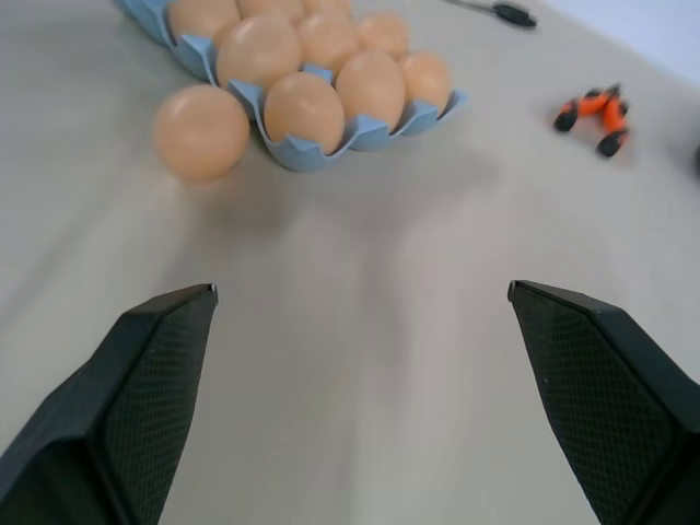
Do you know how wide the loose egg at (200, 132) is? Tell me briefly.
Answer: The loose egg at (200, 132) is approximately 4.3 cm in width.
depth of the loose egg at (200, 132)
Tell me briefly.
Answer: Seen from the camera, the loose egg at (200, 132) lies at a depth of 18.9 cm.
